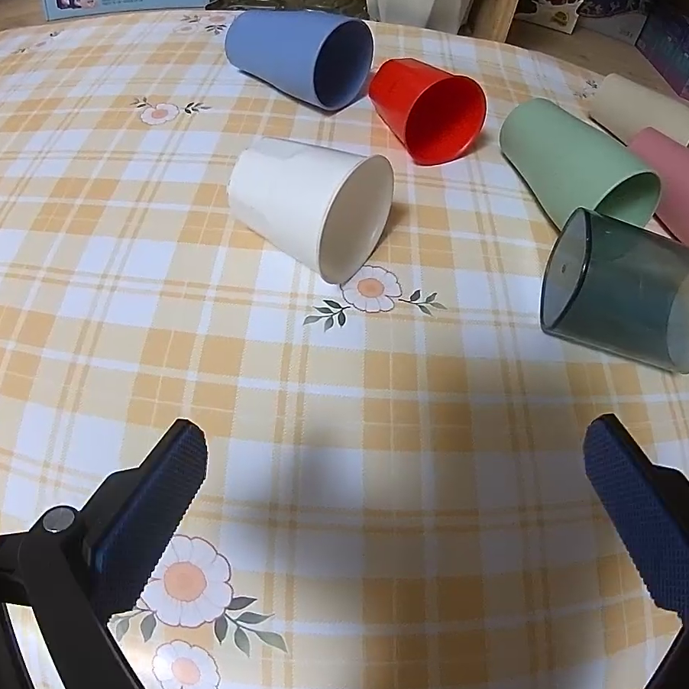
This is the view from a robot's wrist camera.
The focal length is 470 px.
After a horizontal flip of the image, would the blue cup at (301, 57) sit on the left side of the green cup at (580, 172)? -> No.
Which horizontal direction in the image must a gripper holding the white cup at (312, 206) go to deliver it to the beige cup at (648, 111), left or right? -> Right.
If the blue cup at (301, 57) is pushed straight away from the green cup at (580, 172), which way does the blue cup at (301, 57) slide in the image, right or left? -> Left.
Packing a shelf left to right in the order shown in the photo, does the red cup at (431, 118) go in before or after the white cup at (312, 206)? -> After.
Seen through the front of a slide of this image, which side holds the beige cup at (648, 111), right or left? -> Right.
